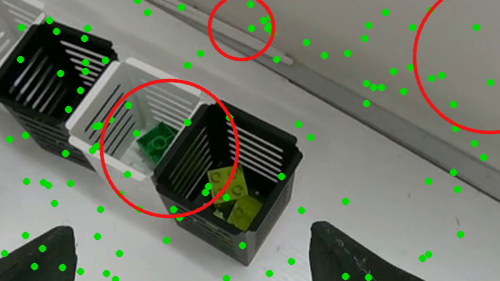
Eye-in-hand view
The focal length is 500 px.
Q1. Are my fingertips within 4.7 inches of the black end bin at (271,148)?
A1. Nope.

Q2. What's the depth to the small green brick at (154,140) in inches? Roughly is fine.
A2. Approximately 18 inches.

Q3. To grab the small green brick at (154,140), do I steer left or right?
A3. Left.

